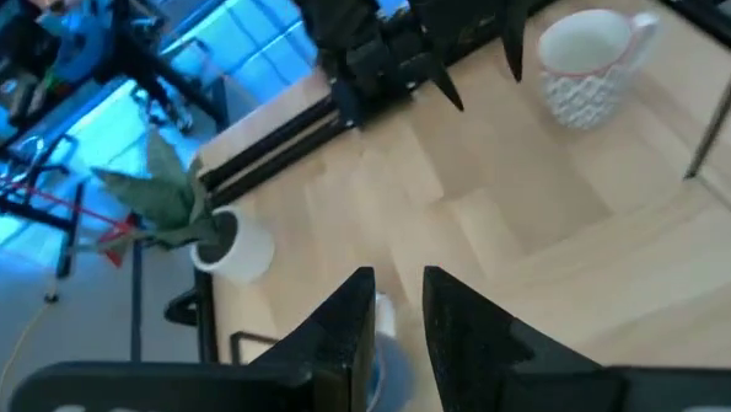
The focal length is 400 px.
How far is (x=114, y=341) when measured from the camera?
193.4 centimetres

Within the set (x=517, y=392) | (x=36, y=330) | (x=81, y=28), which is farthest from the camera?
(x=36, y=330)

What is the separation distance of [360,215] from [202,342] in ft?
0.963

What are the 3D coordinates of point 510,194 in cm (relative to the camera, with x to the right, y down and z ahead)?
(16.9, -1.3, 46.6)

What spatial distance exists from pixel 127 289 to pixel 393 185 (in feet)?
6.765

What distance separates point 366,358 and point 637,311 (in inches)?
13.15

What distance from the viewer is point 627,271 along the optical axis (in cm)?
33.5

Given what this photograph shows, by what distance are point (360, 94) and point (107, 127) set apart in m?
3.174

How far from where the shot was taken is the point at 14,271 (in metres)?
2.683

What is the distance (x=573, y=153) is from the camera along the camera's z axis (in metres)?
0.454

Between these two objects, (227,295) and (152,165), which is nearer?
(152,165)

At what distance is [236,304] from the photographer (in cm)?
58.4

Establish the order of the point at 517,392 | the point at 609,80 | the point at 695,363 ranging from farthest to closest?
the point at 609,80, the point at 695,363, the point at 517,392

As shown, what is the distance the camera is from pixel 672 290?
31.5 cm

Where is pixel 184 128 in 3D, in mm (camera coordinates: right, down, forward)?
(-1095, -469, 2389)

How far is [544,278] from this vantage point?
0.363 meters

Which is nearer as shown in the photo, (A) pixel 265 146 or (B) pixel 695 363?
(B) pixel 695 363

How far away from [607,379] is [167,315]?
666mm

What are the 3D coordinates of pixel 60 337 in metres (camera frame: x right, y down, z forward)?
(-1.683, 0.726, 2.135)

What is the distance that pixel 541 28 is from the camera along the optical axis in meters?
0.550

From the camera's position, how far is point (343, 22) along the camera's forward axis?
489 mm

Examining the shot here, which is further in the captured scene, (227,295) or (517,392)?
(227,295)

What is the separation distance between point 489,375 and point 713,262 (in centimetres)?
35.5
